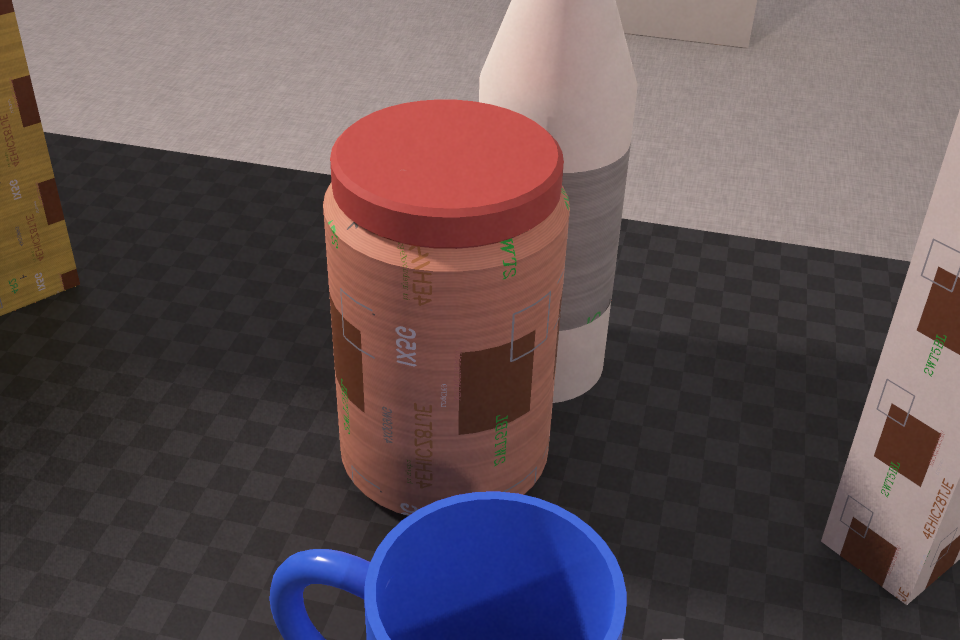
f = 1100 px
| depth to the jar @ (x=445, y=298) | 354 mm |
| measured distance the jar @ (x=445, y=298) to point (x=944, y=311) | 155 mm |
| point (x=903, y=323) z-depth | 353 mm |
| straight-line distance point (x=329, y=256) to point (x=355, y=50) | 2615 mm |
